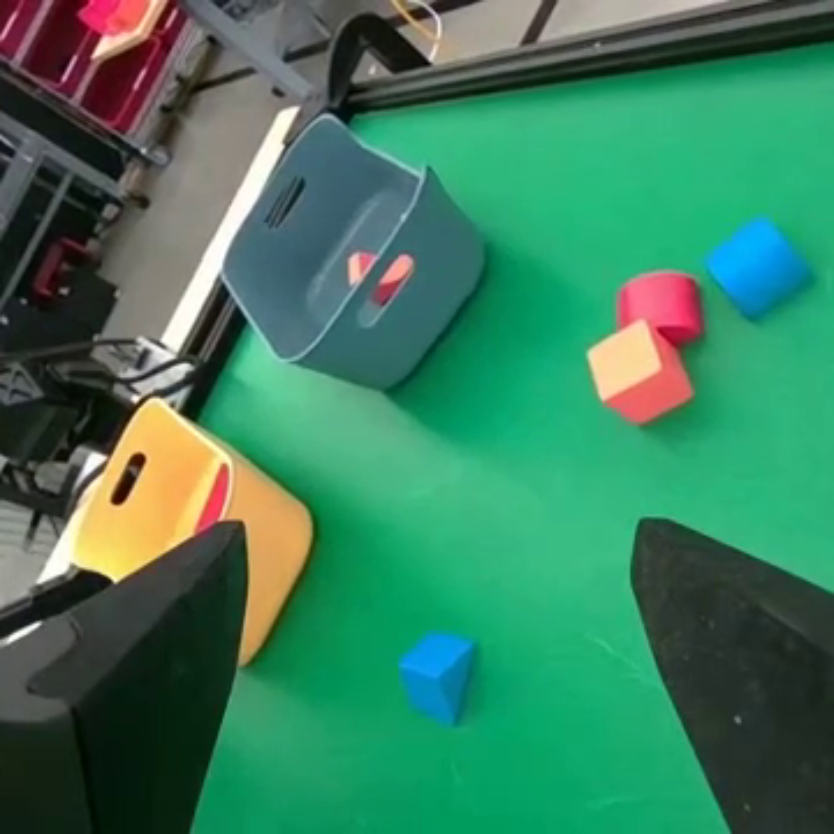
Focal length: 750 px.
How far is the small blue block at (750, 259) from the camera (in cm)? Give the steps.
Real size: about 3.3 cm
Edges: (733, 237), (782, 299)
Size in the image = sqrt((782 - 733)^2 + (299 - 237)^2) = 79 px
Distance from the camera = focal length * real size / size in the image = 750 * 3.3 / 79 = 31.3 cm
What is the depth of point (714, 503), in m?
0.30
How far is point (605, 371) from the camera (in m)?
0.33
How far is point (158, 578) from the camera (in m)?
0.08
